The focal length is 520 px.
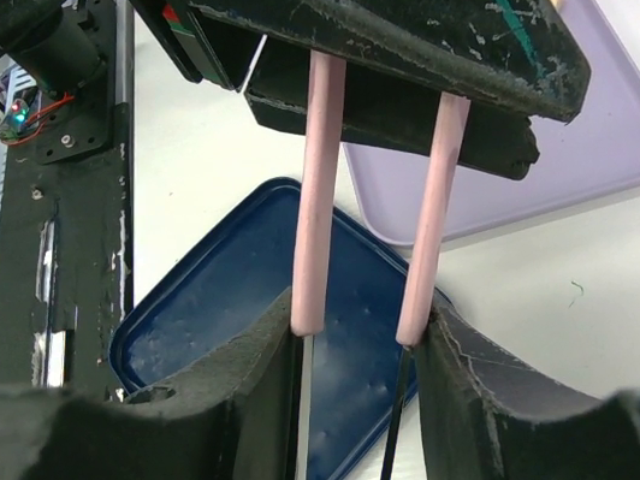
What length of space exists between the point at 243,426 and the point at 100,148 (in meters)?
0.449

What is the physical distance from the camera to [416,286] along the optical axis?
4.49 inches

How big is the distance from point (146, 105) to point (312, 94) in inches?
16.20

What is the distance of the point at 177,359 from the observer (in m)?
0.369

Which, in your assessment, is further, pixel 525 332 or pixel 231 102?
pixel 231 102

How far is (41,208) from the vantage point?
0.458 meters

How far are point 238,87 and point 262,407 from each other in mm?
92

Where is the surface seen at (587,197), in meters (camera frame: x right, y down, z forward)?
(0.181, -0.029, 0.337)

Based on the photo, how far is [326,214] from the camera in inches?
4.50

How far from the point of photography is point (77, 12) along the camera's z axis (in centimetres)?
54.0

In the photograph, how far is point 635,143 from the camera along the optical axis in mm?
343

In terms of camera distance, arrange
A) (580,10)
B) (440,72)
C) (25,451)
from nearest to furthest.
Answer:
(25,451) → (440,72) → (580,10)

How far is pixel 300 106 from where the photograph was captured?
13.6 centimetres

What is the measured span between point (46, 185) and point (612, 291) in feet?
1.487

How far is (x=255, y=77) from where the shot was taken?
13.6 centimetres

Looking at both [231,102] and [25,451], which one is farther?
[231,102]

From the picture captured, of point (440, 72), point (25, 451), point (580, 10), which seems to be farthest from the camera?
point (580, 10)

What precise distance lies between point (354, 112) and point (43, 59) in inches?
16.86

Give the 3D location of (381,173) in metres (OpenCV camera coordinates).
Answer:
(0.047, -0.050, 0.388)

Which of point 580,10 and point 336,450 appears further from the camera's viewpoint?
point 580,10

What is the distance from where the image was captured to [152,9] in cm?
11.7

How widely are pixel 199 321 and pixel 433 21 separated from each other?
1.035ft

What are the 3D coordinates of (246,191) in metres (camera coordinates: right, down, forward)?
(-0.057, -0.038, 0.416)
